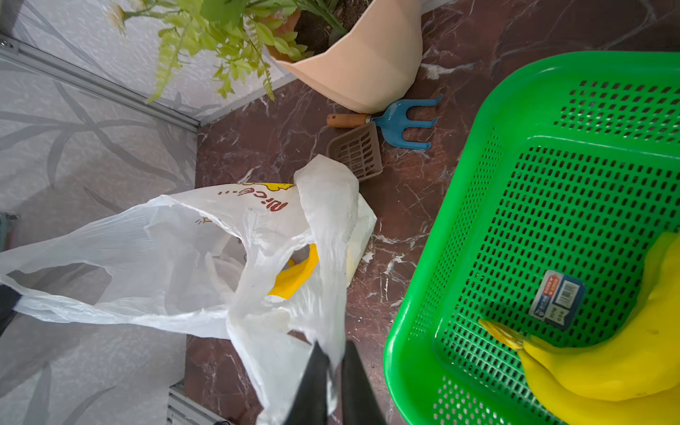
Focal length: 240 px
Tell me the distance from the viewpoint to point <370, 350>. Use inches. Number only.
15.0
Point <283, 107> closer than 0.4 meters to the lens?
no
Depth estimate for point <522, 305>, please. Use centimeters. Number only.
27.9
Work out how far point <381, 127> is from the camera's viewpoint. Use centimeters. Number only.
39.8
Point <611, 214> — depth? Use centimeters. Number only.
24.6
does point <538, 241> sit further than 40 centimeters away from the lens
no
